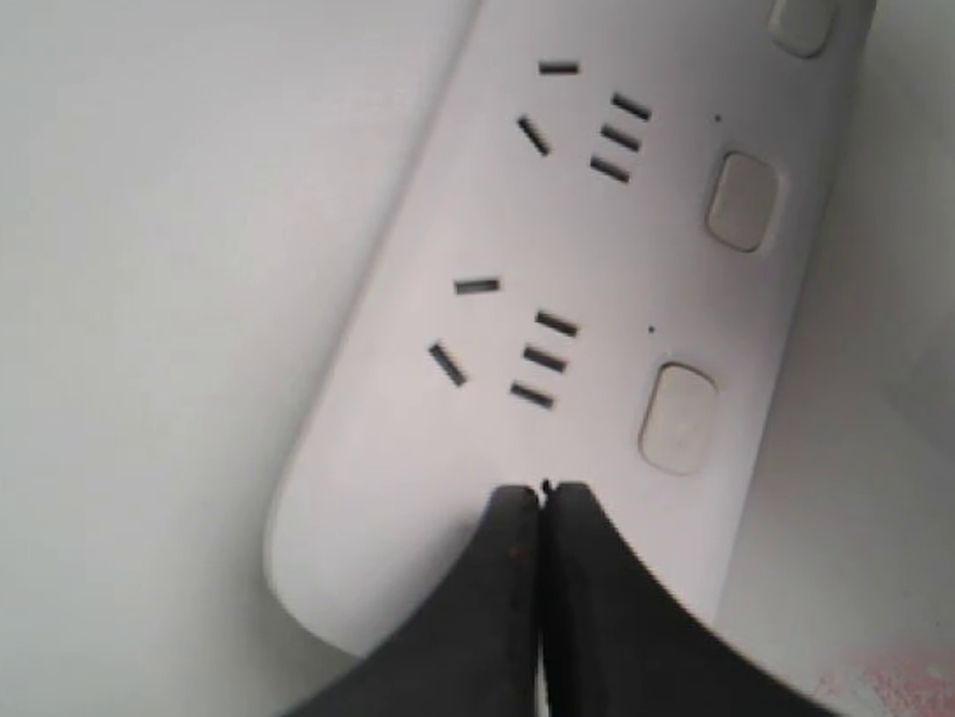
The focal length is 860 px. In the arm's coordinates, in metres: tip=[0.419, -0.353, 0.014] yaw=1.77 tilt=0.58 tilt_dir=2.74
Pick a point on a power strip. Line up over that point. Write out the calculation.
Power strip: at (386, 446)
Where the gripper would land: (467, 554)
Offset right in the picture ≈ -0.020 m
Offset up in the picture ≈ 0.019 m
Picture right, in the arm's axes = (cos(yaw), sin(yaw)) = (cos(1.77), sin(1.77)) = (-0.198, 0.980)
Picture up, in the arm's axes = (-sin(yaw), cos(yaw)) = (-0.980, -0.198)
Move = offset right × picture right + offset up × picture up = -0.020 × (-0.198, 0.980) + 0.019 × (-0.980, -0.198) = (-0.015, -0.023) m
Target = tip + move = (0.419, -0.353) + (-0.015, -0.023) = (0.404, -0.376) m
Length of the move = √((-0.015)² + (-0.023)²) = 0.027 m
Lined up already (within 0.02 m)? 0.027 ≥ 0.02, so no
